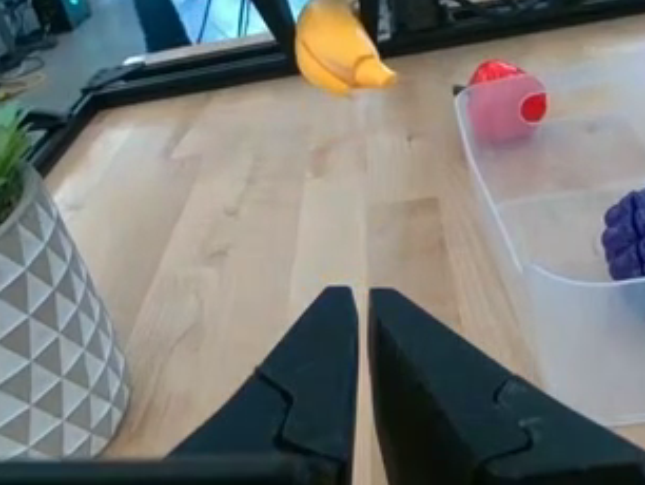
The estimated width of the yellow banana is 3.1 centimetres.
